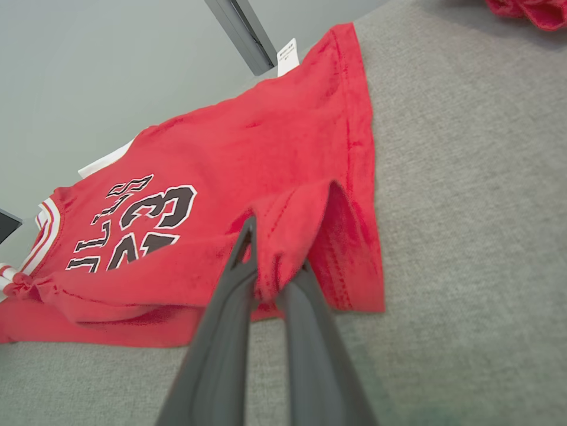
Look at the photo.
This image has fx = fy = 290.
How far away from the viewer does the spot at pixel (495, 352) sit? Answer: In camera coordinates, the spot at pixel (495, 352) has a depth of 9.7 centimetres.
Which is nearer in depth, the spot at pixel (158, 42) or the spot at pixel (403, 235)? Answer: Of the spot at pixel (158, 42) and the spot at pixel (403, 235), the lower depth value goes to the spot at pixel (403, 235).
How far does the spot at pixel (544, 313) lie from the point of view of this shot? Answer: The spot at pixel (544, 313) has a depth from the camera of 9.6 centimetres.
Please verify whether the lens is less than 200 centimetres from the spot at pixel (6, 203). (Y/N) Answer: Y.
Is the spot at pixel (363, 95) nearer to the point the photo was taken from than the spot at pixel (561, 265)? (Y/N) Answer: N.
